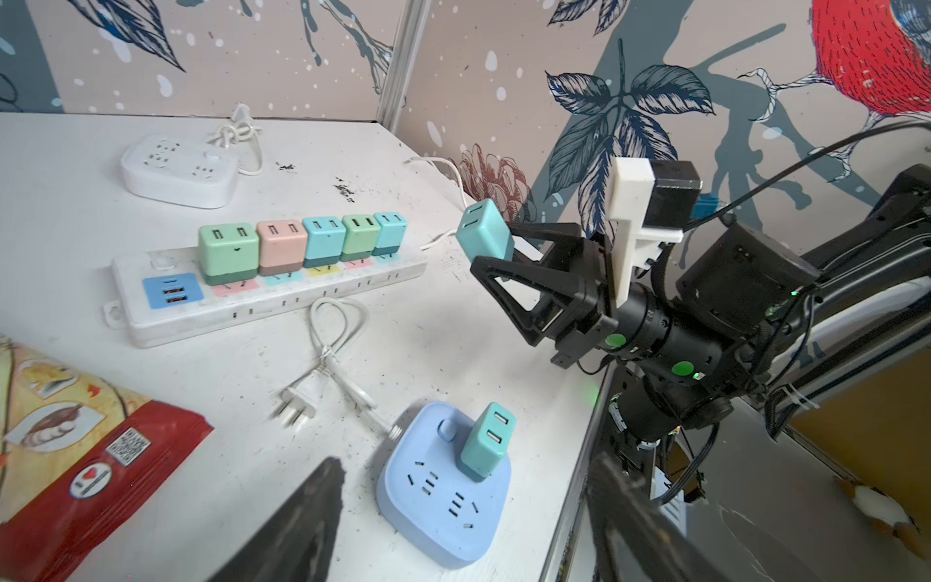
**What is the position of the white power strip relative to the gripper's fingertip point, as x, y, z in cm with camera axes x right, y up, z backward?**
[-19.6, 2.8, -21.2]

